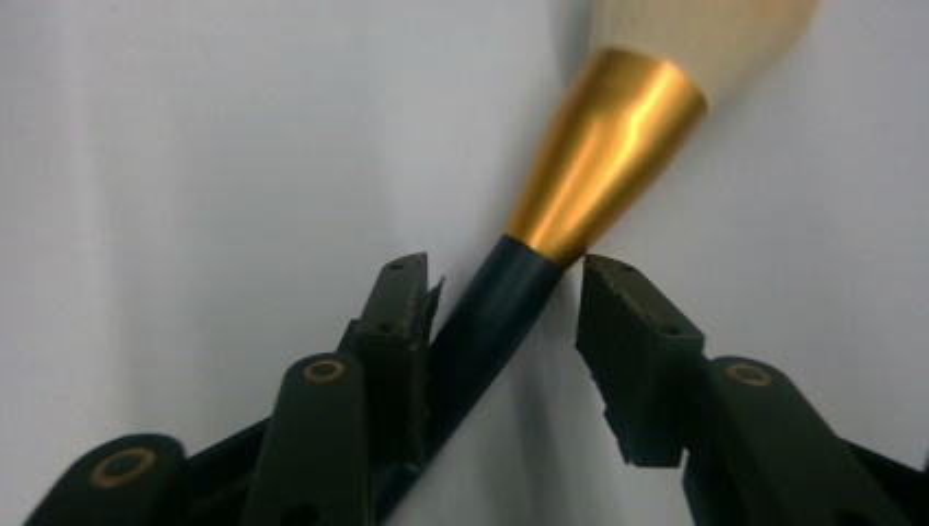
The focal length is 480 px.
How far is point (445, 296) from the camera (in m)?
0.121
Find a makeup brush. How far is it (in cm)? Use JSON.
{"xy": [682, 49], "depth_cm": 8.4}
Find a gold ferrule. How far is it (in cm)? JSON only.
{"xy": [634, 108], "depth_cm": 8.9}
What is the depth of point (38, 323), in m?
0.126
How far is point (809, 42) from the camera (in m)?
0.123
